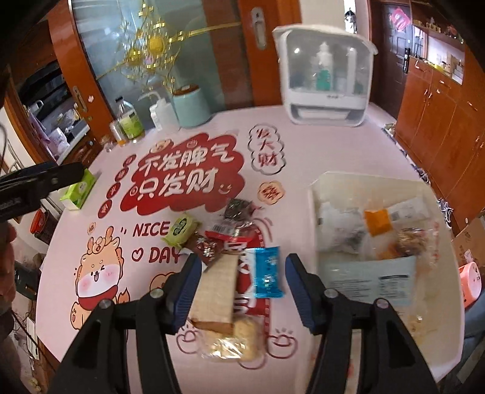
Operator: If you guide a person sharing the camera's view toward the green-labelled bottle at column 130, row 121 by clock directions, with 12 straight ahead, is it closer to 9 o'clock or 3 o'clock?
Options: 3 o'clock | 9 o'clock
Robot: 9 o'clock
Operator: Comparing closeness to the camera, which of these claims is accurate: the mint cylindrical canister is nearer or the long tan wafer block at column 217, row 288 is nearer?
Options: the mint cylindrical canister is nearer | the long tan wafer block is nearer
Robot: the long tan wafer block is nearer
Operator: On which side should I place a label so it stays clear of the white pouch, right or left?
Options: left | right
Robot: left
Operator: Quick one: tapping the white pouch to move it nearer the green-labelled bottle at column 130, row 121. left or right side, as seen in the image?
Options: left | right
Robot: right
Operator: Would a camera move just long enough to touch the dark brown foil packet at column 206, row 250 be too short to touch the white squeeze bottle at column 164, row 114?
Options: no | yes
Robot: yes
Operator: To reach the orange packet at column 376, row 222 starting at the mint cylindrical canister, which would be the wrong way to move in the image, left or right?
Options: left | right
Robot: left
